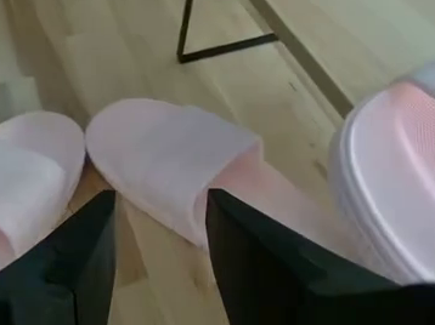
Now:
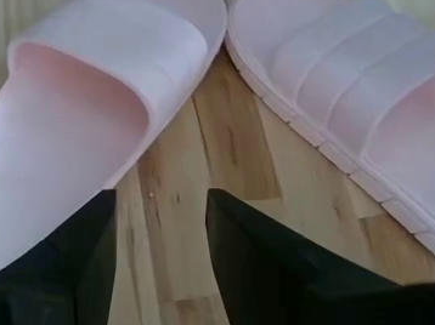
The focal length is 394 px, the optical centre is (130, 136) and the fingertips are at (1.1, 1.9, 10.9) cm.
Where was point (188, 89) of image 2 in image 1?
[55, 206]
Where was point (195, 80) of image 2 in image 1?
[60, 198]
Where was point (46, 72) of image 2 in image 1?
out of view
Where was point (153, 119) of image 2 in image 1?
[16, 244]
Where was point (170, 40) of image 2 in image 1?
[27, 177]
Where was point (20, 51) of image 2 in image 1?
out of view
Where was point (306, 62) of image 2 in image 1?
[139, 167]
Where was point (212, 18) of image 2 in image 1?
[70, 146]
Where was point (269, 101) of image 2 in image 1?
[128, 197]
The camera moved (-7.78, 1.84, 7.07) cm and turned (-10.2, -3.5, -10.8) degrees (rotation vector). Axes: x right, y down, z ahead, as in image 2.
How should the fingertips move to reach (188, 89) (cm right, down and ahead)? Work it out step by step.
Match in image 1: (55, 206)
Lens distortion: small
Without the rotation = (55, 206) rotated by (10.2, 3.5, 10.8) degrees = (75, 123)
Shift in x = 75 − 188 = -113 px
Pixels from centre = 75 − 130 = -55 px
Depth = (focal length × move right − pixels from centre × move ahead) / shift = (394 × (-7.78) − (-55) × 7.07) / (-113) = (-3065.32 − (-388.85)) / (-113) = -2676.47 / (-113) = 23.7 cm
Right of the camera = (x − centre x) × depth / focal length = (188 − 130) × 23.7 / 394 = 3.5 cm
Down from the camera = (y − centre y) × depth / focal length = (89 − 136) × 23.7 / 394 = -2.8 cm
From the fingertips = (right, down, depth) − fingertips = (3.5, -2.8, 23.7) − (1.1, 1.9, 10.9) = (2.4, -4.7, 12.8) cm
Is that point where the fingertips would close? no
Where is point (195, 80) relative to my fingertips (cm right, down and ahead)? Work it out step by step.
Match in image 1: (60, 198)
Lens distortion: small
Without the rotation = (60, 198) rotated by (10.2, 3.5, 10.8) degrees = (81, 116)
Shift in x = 81 − 195 = -114 px
Pixels from centre = 81 − 130 = -49 px
Depth = (focal length × move right − pixels from centre × move ahead) / shift = (394 × (-7.78) − (-49) × 7.07) / (-114) = (-3065.32 − (-346.43)) / (-114) = -2718.89 / (-114) = 23.8 cm
Right of the camera = (x − centre x) × depth / focal length = (195 − 130) × 23.8 / 394 = 3.9 cm
Down from the camera = (y − centre y) × depth / focal length = (80 − 136) × 23.8 / 394 = -3.4 cm
From the fingertips = (right, down, depth) − fingertips = (3.9, -3.4, 23.8) − (1.1, 1.9, 10.9) = (2.8, -5.3, 12.9) cm
Is that point where the fingertips would close? no
